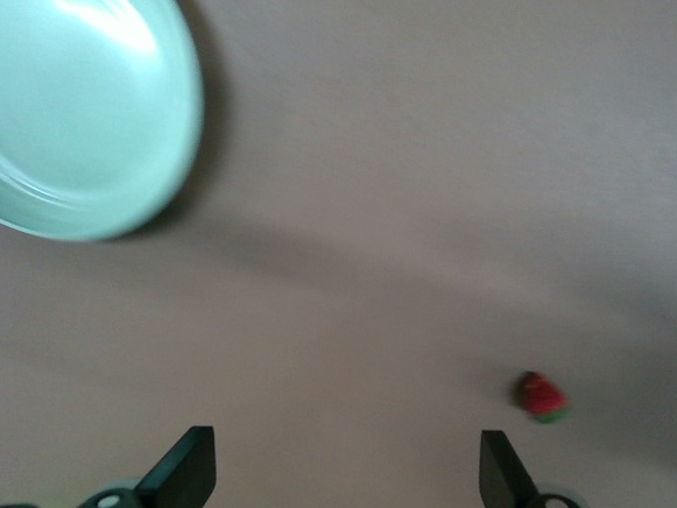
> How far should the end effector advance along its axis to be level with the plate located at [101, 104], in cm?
14.1 centimetres
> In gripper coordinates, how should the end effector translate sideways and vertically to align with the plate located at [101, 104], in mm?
168 millimetres left and 167 millimetres up
